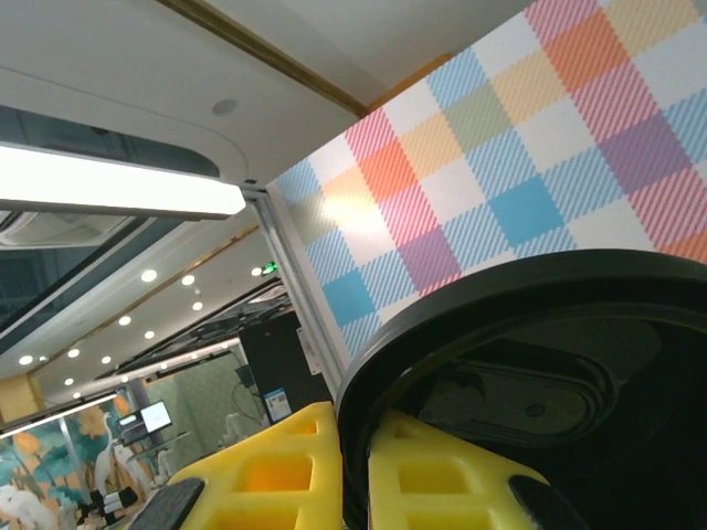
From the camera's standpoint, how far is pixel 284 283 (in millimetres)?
882

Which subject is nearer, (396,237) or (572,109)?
(572,109)

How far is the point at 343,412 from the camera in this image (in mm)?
77

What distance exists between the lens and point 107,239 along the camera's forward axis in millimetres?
3829

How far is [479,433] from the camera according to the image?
0.106 m

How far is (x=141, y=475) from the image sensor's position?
10.818 feet

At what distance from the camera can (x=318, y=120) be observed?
3087 mm

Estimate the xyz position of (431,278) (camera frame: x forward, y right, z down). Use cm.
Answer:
(76.7, 14.6, 2.2)

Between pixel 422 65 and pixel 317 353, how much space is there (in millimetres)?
2704

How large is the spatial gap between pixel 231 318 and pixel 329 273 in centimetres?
388.3

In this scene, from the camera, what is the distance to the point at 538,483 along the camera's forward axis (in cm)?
6.2

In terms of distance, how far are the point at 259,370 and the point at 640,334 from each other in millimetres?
932

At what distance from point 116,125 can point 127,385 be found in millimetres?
2323

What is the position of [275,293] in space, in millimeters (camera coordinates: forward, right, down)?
(4537, -760, 277)

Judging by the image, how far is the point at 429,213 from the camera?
2.494 ft

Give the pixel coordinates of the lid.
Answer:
[530, 331]

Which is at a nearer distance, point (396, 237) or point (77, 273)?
point (396, 237)

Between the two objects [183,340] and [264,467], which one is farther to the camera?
[183,340]
